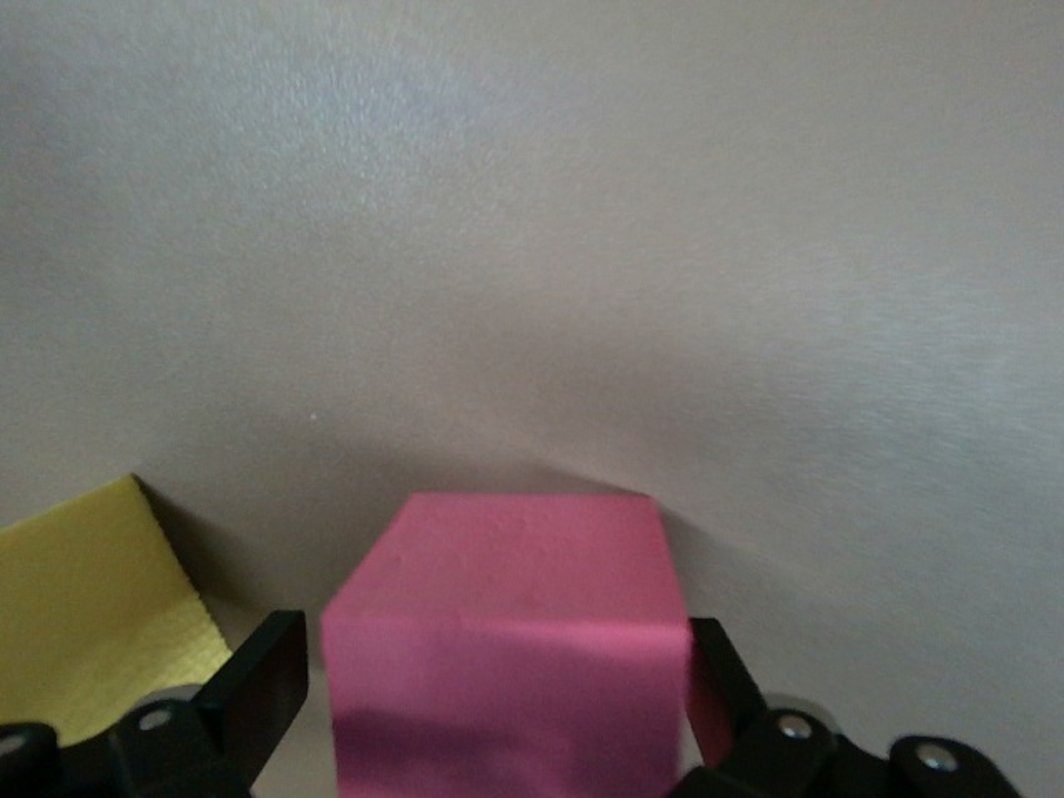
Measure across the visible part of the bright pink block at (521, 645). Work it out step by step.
Actual size ≈ 6.0 cm
Opposite edges: (323, 645), (689, 645)
Size in the image = 689 − 323 = 366 px
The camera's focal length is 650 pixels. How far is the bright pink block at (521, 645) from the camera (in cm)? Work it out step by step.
Depth = focal length × actual size / size in the image = 650 × 6.0 / 366 = 10.7 cm
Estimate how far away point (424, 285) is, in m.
0.151
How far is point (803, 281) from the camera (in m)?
0.145
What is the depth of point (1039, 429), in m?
0.149
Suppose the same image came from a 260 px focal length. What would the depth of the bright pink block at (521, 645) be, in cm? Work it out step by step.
Depth = focal length × actual size / size in the image = 260 × 6.0 / 366 = 4.3 cm
